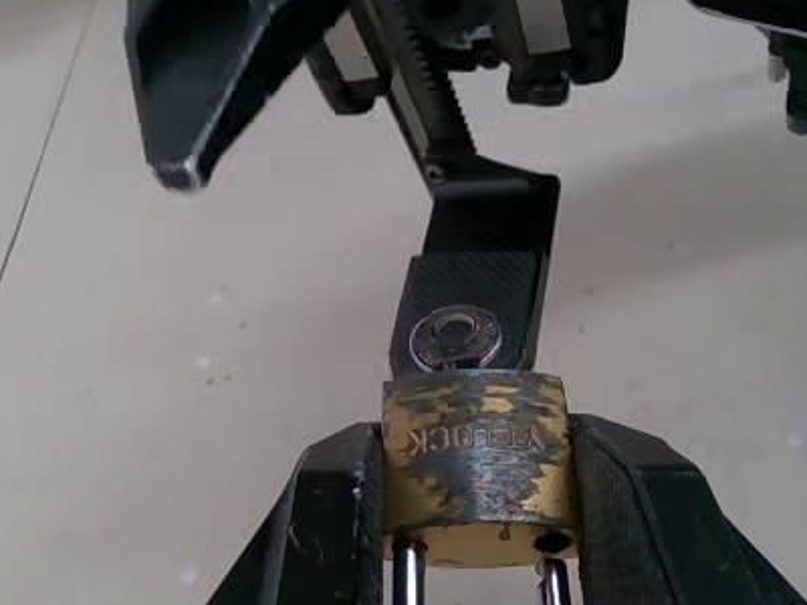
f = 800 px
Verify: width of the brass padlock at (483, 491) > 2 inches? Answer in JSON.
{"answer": false}

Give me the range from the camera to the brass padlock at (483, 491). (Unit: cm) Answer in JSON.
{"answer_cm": 9.0}

